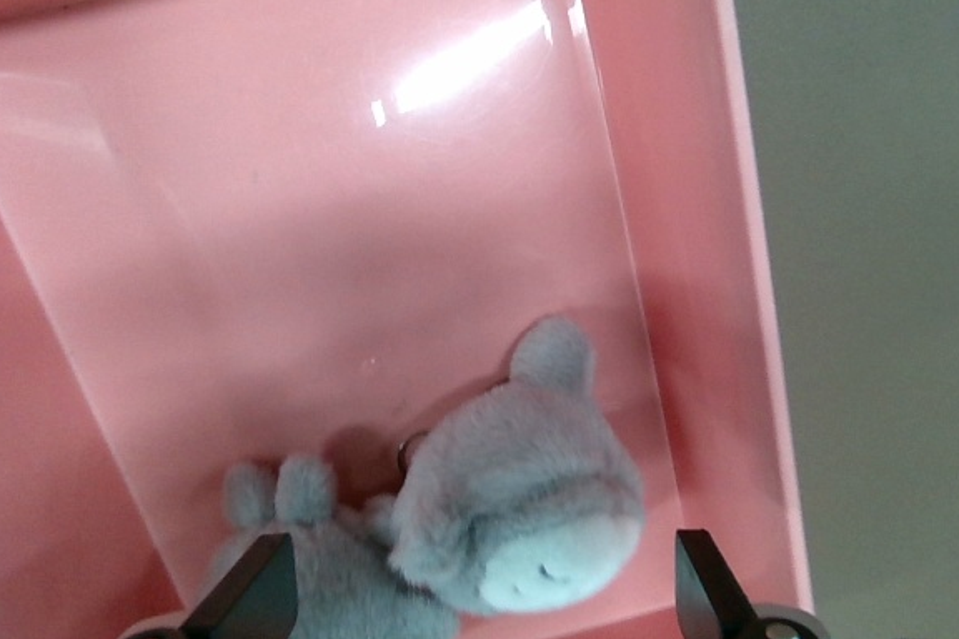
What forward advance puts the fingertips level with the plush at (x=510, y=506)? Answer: approx. 33 mm
